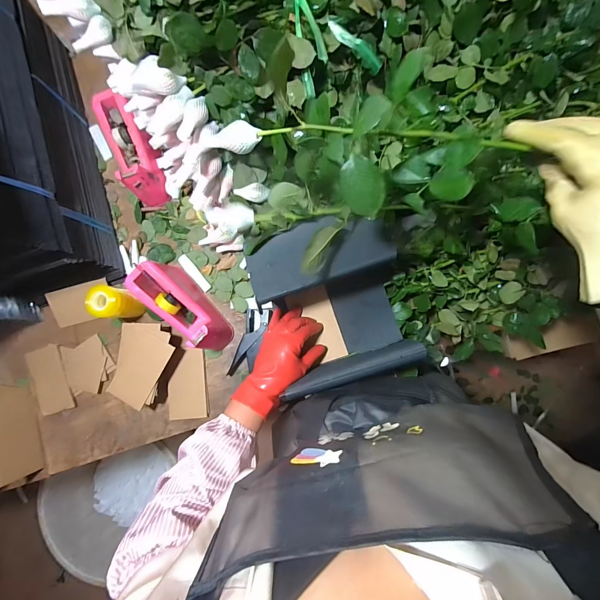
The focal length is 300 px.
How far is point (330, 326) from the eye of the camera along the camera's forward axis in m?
0.561

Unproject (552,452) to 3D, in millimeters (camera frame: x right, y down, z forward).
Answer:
(222, 134, 266)

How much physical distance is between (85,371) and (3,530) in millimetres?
1797

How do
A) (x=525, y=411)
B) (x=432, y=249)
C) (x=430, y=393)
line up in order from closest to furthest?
(x=430, y=393)
(x=432, y=249)
(x=525, y=411)

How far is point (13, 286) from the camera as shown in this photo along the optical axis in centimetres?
61.6

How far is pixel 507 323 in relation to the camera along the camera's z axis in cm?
58.7

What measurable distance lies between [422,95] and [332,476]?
0.365 meters

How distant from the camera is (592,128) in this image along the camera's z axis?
0.898ft

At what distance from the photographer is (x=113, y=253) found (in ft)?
2.090

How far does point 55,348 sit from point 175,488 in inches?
18.91

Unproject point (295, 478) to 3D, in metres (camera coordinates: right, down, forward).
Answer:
(-0.004, 0.150, 0.256)

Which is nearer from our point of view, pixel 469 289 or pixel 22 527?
pixel 469 289

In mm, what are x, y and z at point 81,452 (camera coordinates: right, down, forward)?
(-475, 331, 660)

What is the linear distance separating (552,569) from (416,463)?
0.086 meters

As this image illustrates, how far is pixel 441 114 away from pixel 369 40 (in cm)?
17.1

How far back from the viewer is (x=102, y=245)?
615mm

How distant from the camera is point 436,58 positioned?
55.1 cm

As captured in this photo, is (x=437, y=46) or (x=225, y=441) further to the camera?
(x=437, y=46)

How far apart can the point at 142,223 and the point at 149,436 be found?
18.06 inches

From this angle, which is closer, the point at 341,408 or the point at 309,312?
the point at 341,408

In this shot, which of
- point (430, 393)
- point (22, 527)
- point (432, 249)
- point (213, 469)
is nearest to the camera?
point (213, 469)

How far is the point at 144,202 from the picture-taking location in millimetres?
643

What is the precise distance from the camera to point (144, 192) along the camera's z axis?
61.7 centimetres
